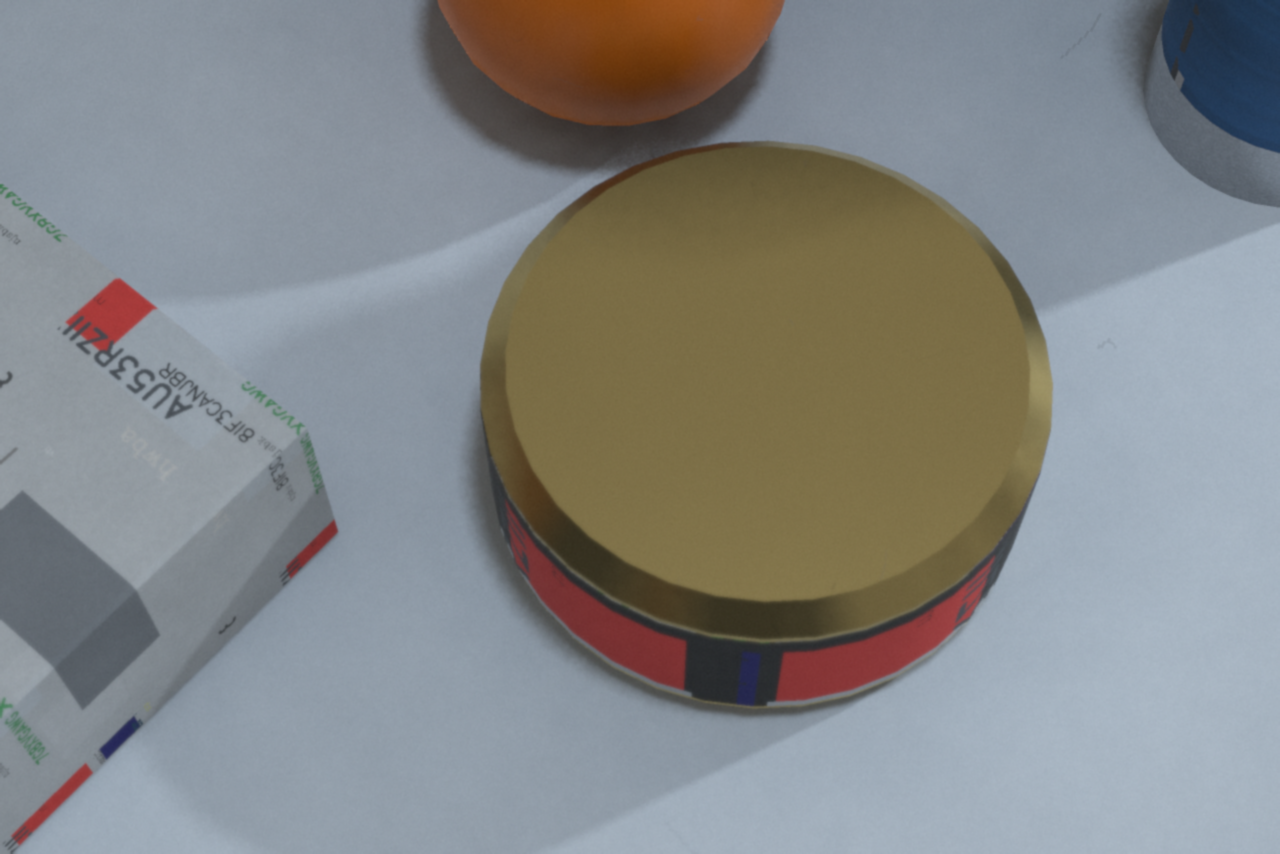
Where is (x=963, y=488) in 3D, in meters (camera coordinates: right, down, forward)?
(0.046, 0.009, 0.292)

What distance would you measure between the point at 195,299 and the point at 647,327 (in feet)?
0.29

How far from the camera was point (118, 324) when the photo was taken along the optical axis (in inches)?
11.93

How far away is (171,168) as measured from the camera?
0.36 m

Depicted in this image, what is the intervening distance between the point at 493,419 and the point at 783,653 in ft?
0.18

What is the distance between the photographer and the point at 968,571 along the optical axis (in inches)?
11.42

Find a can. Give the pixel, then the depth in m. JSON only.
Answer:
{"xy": [763, 421], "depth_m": 0.297}

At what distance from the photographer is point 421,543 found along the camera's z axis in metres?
0.33

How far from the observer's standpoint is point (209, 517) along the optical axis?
28.9cm

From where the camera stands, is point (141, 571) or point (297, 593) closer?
point (141, 571)

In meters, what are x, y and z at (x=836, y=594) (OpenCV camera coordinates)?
(0.027, 0.023, 0.284)

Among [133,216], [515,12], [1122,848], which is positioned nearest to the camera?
[1122,848]

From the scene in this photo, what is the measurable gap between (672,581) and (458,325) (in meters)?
0.08

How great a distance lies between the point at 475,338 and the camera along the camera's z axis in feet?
1.13

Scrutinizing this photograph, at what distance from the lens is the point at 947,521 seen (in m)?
0.29

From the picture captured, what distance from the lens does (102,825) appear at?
0.30 metres

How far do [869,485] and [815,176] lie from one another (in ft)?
0.18

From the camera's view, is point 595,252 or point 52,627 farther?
point 595,252
